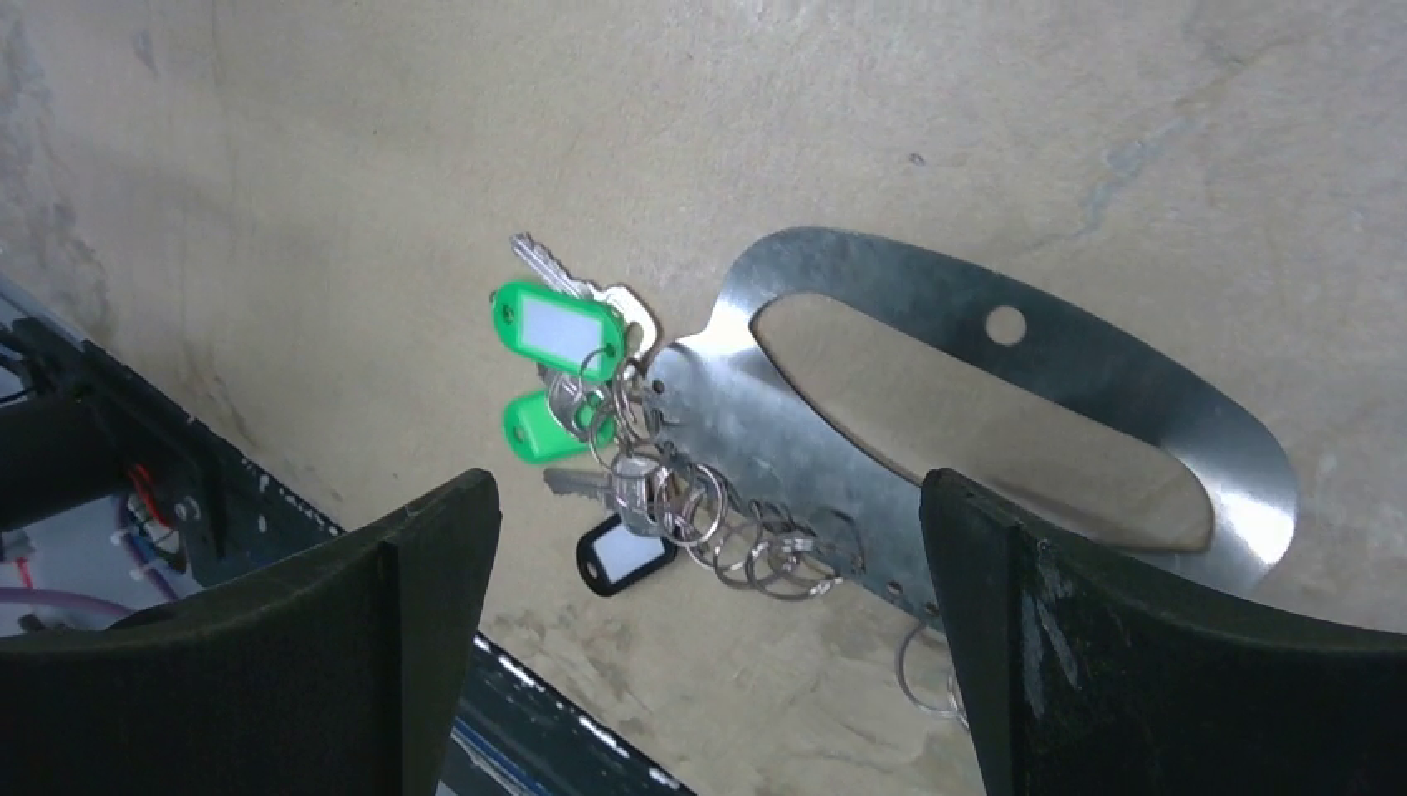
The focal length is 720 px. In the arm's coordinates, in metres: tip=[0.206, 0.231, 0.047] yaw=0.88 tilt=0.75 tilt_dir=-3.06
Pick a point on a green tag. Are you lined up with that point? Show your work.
Green tag: pixel (559, 330)
Going straight down, the gripper lands at: (788, 426)
Offset right in the image ≈ -0.068 m
Offset up in the image ≈ 0.015 m
Image right, in the arm's axes = (cos(yaw), sin(yaw)) = (cos(0.88), sin(0.88)) = (0.637, 0.771)
Image up, in the arm's axes = (-sin(yaw), cos(yaw)) = (-0.771, 0.637)
Move = offset right × image right + offset up × image up = -0.068 × (0.637, 0.771) + 0.015 × (-0.771, 0.637) = (-0.055, -0.043) m
Target = tip + move = (0.206, 0.231) + (-0.055, -0.043) = (0.151, 0.188) m
Distance to move = √((-0.055)² + (-0.043)²) = 0.070 m
Lined up (within 0.02 m)? 0.070 ≥ 0.02, so no
